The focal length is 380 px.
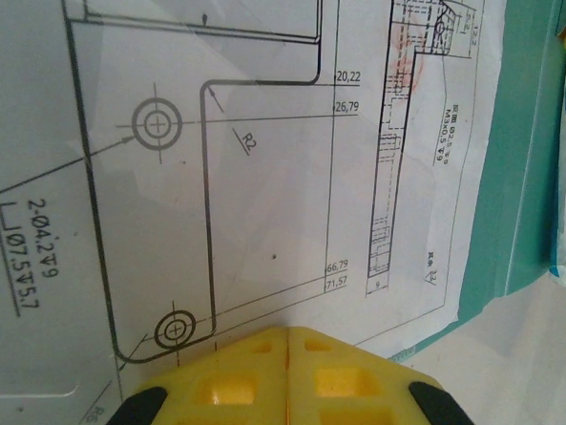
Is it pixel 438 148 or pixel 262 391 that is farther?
pixel 438 148

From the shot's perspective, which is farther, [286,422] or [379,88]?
[379,88]

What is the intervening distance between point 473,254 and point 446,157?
0.163ft

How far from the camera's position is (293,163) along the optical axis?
8.4 centimetres

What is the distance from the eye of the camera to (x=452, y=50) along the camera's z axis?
4.19 inches

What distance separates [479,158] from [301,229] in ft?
0.260

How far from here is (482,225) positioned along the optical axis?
0.145m

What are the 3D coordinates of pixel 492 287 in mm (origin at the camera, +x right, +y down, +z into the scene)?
(92, 33, 165)

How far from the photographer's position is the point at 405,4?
0.299ft

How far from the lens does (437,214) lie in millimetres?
124

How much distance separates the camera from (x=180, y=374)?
0.226ft

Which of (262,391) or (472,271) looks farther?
(472,271)

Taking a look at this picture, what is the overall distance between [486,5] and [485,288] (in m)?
0.110

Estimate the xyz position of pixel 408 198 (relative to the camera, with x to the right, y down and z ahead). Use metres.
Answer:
(0.037, -0.004, 0.112)

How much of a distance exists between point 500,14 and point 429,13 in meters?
0.037

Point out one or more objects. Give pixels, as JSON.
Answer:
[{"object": "technical drawing", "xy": [262, 169]}]

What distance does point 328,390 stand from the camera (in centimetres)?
7.3

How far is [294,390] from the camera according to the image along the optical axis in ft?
0.206
